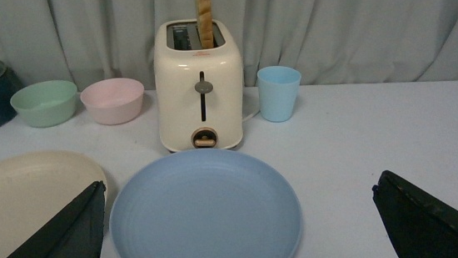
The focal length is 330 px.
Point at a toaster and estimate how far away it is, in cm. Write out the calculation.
Position in the image: (198, 81)
Endpoints: (156, 87), (242, 81)
Size in pixels = sqrt((242 - 156)^2 + (87 - 81)^2) = 86 px
Actual size ≈ 12.3 cm
Distance from the camera = focal length * actual size / size in pixels = 330 * 12.3 / 86 = 47.2 cm
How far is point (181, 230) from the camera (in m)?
0.391
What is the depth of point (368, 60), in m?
0.680
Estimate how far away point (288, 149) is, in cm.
52.7
